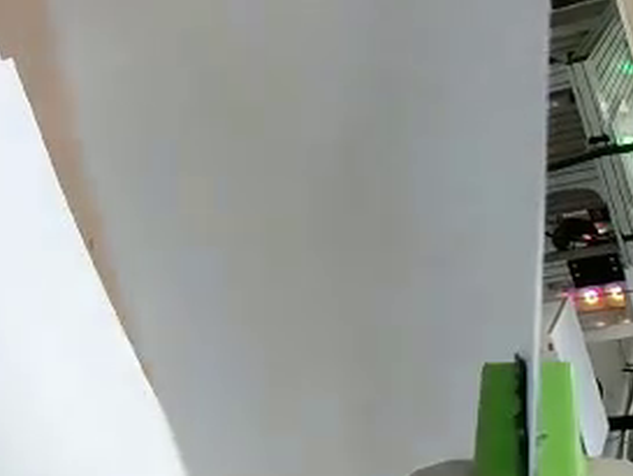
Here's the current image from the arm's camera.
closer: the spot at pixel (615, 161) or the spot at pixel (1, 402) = the spot at pixel (1, 402)
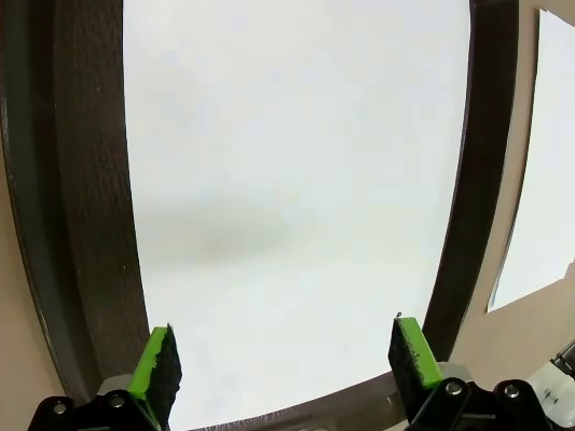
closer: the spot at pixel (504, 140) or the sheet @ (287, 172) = the sheet @ (287, 172)
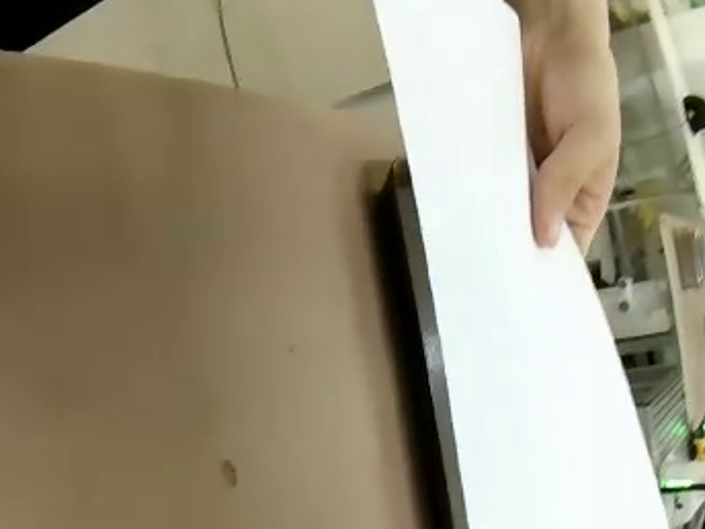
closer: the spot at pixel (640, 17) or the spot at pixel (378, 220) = the spot at pixel (378, 220)
